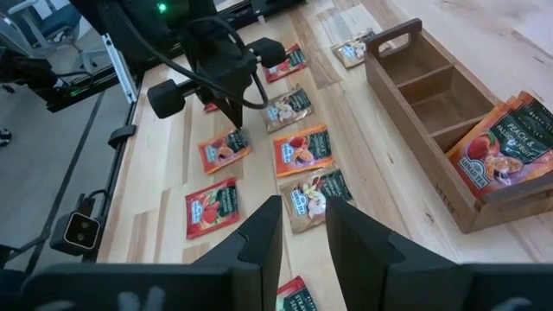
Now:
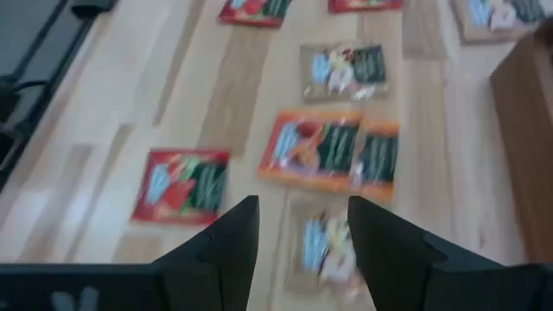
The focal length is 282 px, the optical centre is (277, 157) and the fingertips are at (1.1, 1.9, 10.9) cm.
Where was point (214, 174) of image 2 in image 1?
[229, 192]
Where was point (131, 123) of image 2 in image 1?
[168, 188]
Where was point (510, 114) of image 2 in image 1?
[379, 91]
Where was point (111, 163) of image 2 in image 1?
[163, 215]
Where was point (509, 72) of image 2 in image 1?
[369, 72]
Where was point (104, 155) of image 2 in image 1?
[157, 212]
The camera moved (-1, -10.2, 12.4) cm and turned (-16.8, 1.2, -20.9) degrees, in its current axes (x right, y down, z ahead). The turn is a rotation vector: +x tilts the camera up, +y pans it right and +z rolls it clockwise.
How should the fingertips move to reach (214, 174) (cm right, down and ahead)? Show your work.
Match in image 1: (229, 192)
Lens distortion: small
Corrected for the turn = (229, 192) rotated by (16.8, -1.2, 20.9) degrees = (228, 89)
Shift in y = 89 - 174 = -85 px
Pixels from centre = 89 - 157 = -68 px
Depth = (focal length * move down - pixels from centre * move ahead) / shift = (282 * (-10.2) - (-68) * 12.4) / (-85) = (-2876.4 - (-843.2)) / (-85) = -2033.2 / (-85) = 23.9 cm
Right of the camera = (x - centre x) * depth / focal length = (214 - 277) * 23.9 / 282 = -5.3 cm
Down from the camera = (y - centre y) * depth / focal length = (174 - 157) * 23.9 / 282 = 1.4 cm
From the fingertips = (right, down, depth) - fingertips = (-5.3, 1.4, 23.9) - (1.1, 1.9, 10.9) = (-6.4, -0.5, 13.0) cm
Between the fingers? no
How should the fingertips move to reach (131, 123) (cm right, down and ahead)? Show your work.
Match in image 1: (168, 188)
Lens distortion: small
Corrected for the turn = (168, 188) rotated by (16.8, -1.2, 20.9) degrees = (169, 62)
Shift in y = 62 - 123 = -61 px
Pixels from centre = 62 - 157 = -95 px
Depth = (focal length * move down - pixels from centre * move ahead) / shift = (282 * (-10.2) - (-95) * 12.4) / (-61) = (-2876.4 - (-1178)) / (-61) = -1698.4 / (-61) = 27.8 cm
Right of the camera ~ -14.5 cm
Down from the camera ~ -3.5 cm
From the fingertips = (right, down, depth) - fingertips = (-14.5, -3.5, 27.8) - (1.1, 1.9, 10.9) = (-15.6, -5.4, 16.9) cm
Between the fingers? no
